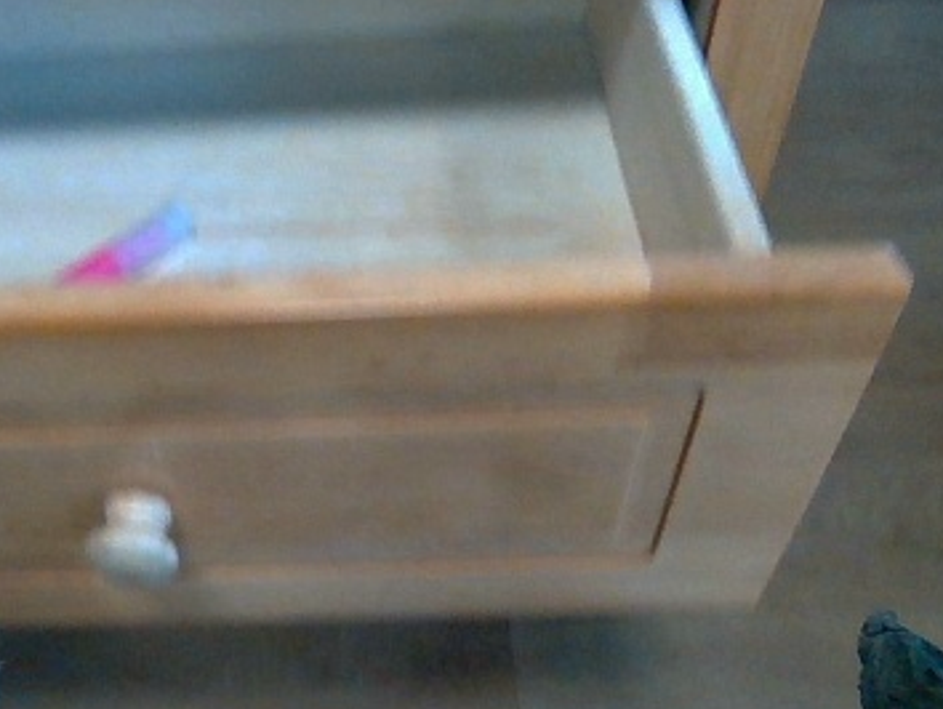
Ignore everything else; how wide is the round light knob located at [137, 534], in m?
0.023 m
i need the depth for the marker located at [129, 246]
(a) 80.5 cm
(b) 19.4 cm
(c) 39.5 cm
c
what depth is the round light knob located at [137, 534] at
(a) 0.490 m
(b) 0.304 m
b
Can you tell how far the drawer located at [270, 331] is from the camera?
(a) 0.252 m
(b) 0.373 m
a
